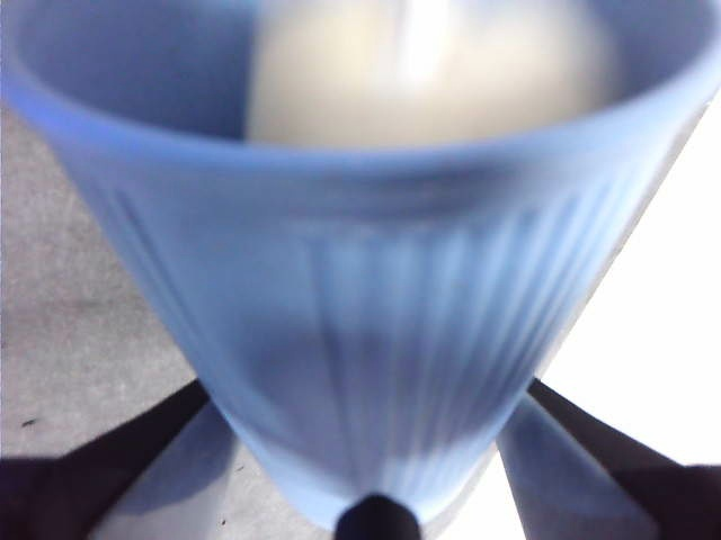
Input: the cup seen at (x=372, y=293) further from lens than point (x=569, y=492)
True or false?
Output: False.
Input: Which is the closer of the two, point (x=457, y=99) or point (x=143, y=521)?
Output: point (x=143, y=521)
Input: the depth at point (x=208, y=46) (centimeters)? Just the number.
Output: 10.3
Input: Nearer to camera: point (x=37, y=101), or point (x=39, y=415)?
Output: point (x=37, y=101)
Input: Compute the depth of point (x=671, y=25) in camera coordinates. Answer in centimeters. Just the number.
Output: 8.1
